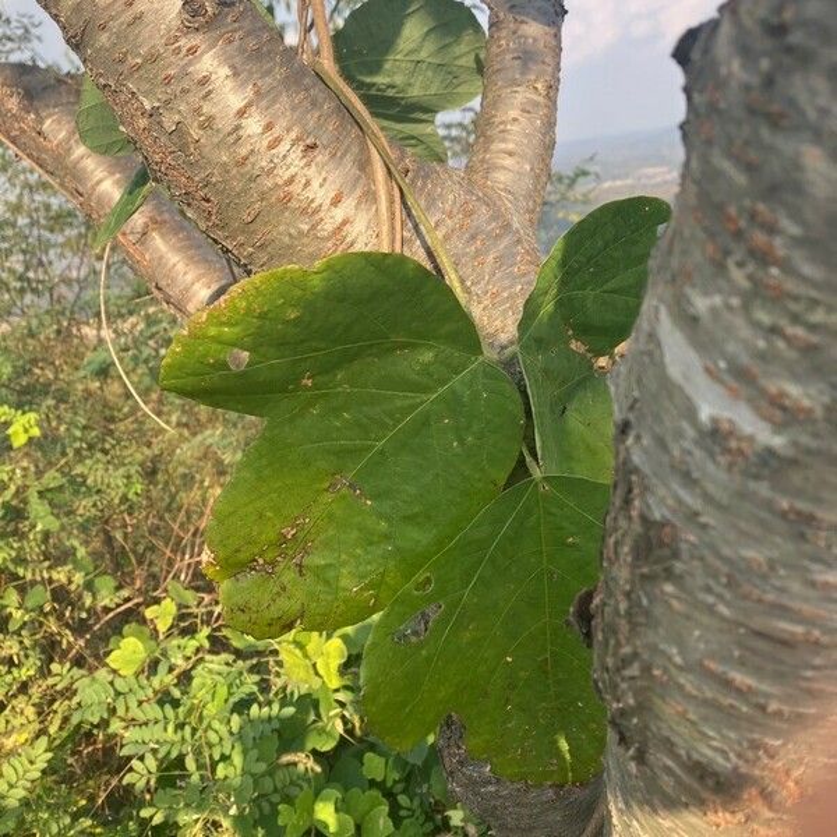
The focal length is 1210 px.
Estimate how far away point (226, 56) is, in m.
0.36
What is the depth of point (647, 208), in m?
0.34
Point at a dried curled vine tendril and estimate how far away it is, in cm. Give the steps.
Position in the image: (113, 350)
Endpoints: (105, 246), (163, 428)
Apparent size = √((163 − 105)² + (428 − 246)²) = 191 px
Physical size ≈ 8.0 cm
Distance from the camera = focal length × physical size / apparent size = 1210 × 8.0 / 191 = 50.7 cm
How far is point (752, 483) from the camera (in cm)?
24.5
